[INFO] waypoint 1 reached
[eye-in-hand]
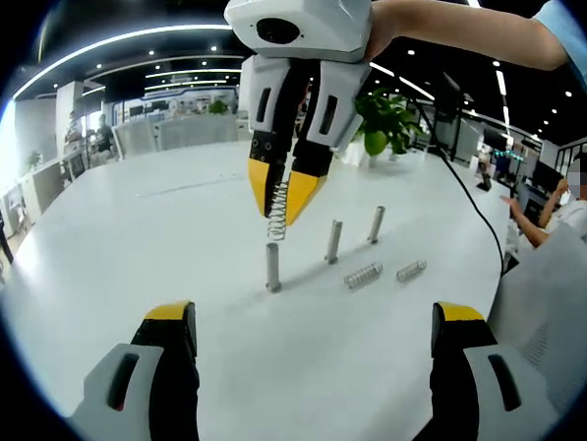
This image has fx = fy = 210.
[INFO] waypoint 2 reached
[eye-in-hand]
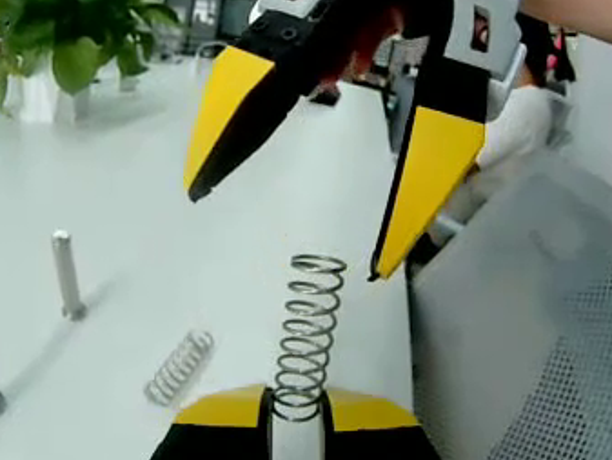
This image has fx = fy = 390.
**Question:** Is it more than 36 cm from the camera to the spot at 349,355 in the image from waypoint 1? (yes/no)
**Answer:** No.

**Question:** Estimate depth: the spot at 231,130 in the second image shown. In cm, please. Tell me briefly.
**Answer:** It's roughly 11.3 cm from the lens.

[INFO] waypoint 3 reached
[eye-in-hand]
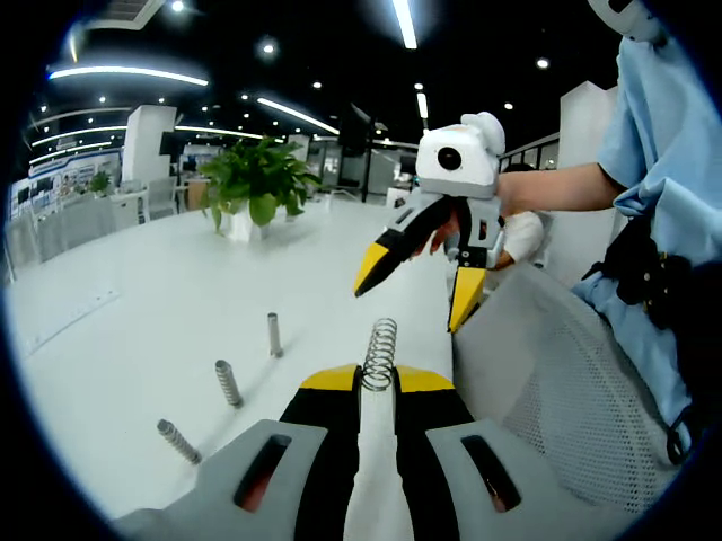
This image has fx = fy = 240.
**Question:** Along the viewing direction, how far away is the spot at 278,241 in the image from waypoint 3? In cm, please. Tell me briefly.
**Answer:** Its depth is about 66.0 cm.

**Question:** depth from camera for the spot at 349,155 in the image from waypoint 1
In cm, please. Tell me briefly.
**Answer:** 70.7 cm from the camera.

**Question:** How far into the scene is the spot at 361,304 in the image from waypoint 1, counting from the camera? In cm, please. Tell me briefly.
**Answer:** About 20.0 cm.

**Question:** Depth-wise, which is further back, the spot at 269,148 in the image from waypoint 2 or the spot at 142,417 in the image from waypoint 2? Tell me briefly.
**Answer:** The spot at 269,148 in the image from waypoint 2, by depth.

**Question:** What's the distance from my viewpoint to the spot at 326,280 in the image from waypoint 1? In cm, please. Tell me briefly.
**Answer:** The spot at 326,280 in the image from waypoint 1 sits about 23.3 cm away.

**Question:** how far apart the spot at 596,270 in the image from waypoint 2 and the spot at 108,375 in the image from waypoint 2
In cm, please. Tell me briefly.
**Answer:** approx 27.7 cm

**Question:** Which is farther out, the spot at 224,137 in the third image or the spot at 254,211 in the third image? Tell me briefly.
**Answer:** My answer is the spot at 224,137 in the third image.

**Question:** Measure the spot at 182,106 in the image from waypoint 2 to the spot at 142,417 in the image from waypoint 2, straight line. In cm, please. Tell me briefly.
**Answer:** ~68.3 cm

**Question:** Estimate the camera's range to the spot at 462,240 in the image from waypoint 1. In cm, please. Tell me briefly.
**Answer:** Close to 30.9 cm.

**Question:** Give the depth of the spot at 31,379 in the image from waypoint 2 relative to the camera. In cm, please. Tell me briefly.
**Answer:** Somewhere near 15.7 cm.

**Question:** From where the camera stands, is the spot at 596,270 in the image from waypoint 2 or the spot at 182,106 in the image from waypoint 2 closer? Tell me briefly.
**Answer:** It looks like the spot at 596,270 in the image from waypoint 2 is nearer.

